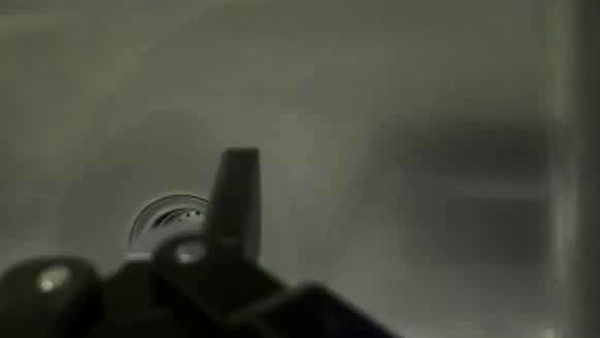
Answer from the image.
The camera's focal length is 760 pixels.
> For this image, determine the depth of the spot at (592, 158). Reply in plain English.
The estimated depth of the spot at (592, 158) from the camera is 56.5 centimetres.
> Tell me the distance from the camera to the spot at (448, 91). Reply in plain English.
The spot at (448, 91) is at a depth of 61.1 centimetres.
> At what distance from the camera does the drain at (163, 216) appear? Reply in plain English.
Along the camera's viewing axis, the drain at (163, 216) is 71.1 centimetres out.
> what is distance of the spot at (498, 32) to the camera
Reply in plain English.
Looking through the camera, the spot at (498, 32) is about 58.2 centimetres away.
> how far is the spot at (415, 4) from the spot at (103, 260) in real life
Reply in plain English.
The direct distance between the spot at (103, 260) and the spot at (415, 4) works out to 38.1 centimetres.
> Checking: how far is the spot at (191, 39) from my camera right now? Reply in plain English.
In this image, the depth of the spot at (191, 39) is roughly 64.8 centimetres.
